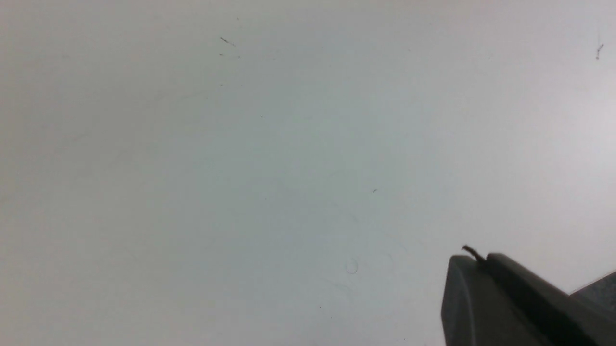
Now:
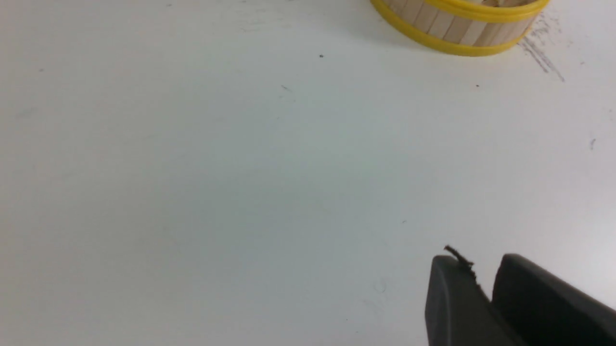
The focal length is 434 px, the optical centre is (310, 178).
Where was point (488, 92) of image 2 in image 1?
[477, 0]
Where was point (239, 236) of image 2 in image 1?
[201, 232]
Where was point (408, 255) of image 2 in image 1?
[382, 224]
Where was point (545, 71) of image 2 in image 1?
out of view
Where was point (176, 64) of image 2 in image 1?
[94, 28]
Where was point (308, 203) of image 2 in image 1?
[271, 182]
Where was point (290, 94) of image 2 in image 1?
[236, 45]
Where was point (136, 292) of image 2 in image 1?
[106, 307]
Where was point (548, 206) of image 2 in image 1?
[540, 140]
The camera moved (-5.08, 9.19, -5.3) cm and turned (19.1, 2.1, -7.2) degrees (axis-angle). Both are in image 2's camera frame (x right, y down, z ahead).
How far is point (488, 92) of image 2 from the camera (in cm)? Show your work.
Match in image 1: (477, 0)
Lens distortion: small
Without the rotation = (477, 0) rotated by (-19.1, -2.1, 7.2) degrees = (459, 174)
Parallax in y = 174 - 92 = 82 px
Pixels from centre = 174 - 178 = -4 px
Depth = (focal length * move down - pixels from centre * move ahead) / parallax = (434 * 9.19 - (-4) * (-5.3)) / 82 = (3988.46 - 21.2) / 82 = 3967.26 / 82 = 48.4 cm
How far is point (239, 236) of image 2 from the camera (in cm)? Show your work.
Match in image 1: (201, 232)
Lens distortion: small
Without the rotation = (201, 232) rotated by (-19.1, -2.1, 7.2) degrees = (156, 375)
Parallax in y = 375 - 236 = 139 px
Pixels from centre = 375 - 178 = 197 px
Depth = (focal length * move down - pixels from centre * move ahead) / parallax = (434 * 9.19 - 197 * (-5.3)) / 139 = (3988.46 - (-1044.1)) / 139 = 5032.56 / 139 = 36.2 cm
